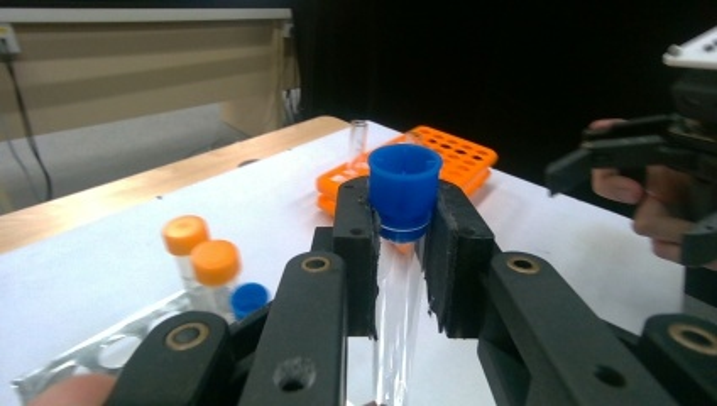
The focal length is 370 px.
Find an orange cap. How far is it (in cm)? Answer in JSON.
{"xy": [185, 232], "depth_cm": 17.9}
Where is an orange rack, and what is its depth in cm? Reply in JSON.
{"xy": [469, 158], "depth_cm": 47.6}
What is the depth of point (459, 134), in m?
1.225
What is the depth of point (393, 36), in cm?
129.7
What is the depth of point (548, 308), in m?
0.061
